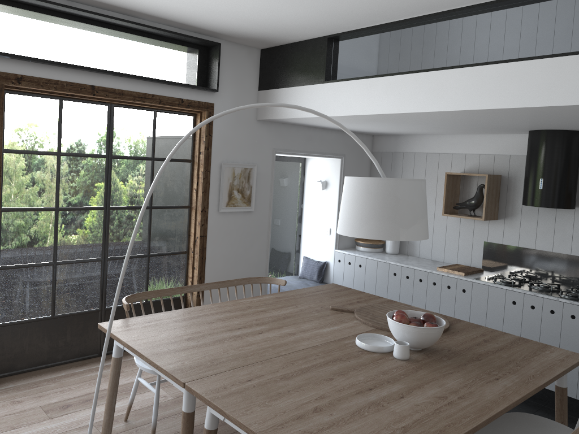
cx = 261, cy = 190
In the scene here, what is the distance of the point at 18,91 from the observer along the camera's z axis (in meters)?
3.67

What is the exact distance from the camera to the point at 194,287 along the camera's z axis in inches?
143

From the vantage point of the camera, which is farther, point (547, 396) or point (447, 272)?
point (447, 272)

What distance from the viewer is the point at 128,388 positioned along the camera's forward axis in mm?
3703

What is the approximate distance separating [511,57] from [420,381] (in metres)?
2.12

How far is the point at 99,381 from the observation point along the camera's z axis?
255cm

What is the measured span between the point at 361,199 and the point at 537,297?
9.10ft

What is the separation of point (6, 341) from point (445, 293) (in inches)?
152

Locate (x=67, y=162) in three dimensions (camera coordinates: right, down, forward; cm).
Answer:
(-153, -22, 395)

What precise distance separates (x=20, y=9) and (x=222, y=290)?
295 centimetres

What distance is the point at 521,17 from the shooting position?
315 centimetres

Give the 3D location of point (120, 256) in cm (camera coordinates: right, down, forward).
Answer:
(-120, 57, 431)

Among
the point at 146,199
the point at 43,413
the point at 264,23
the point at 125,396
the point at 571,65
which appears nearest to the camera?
the point at 146,199

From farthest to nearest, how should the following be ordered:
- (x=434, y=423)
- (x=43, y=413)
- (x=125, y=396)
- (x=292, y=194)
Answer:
(x=292, y=194)
(x=125, y=396)
(x=43, y=413)
(x=434, y=423)

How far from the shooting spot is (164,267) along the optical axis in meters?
4.60

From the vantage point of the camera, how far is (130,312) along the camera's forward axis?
4.41 m

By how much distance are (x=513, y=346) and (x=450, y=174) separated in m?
2.61

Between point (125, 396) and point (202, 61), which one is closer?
point (125, 396)

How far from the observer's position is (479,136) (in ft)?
17.1

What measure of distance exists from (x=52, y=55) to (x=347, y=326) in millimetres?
2914

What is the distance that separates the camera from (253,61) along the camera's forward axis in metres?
4.90

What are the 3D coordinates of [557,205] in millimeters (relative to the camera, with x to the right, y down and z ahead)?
(2552, 131, 4298)

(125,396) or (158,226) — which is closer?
(125,396)
